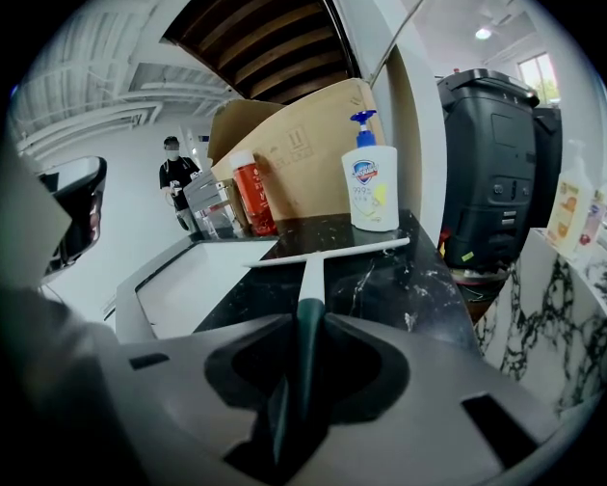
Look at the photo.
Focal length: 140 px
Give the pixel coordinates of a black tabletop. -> (389,287)
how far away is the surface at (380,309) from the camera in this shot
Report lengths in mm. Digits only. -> 121
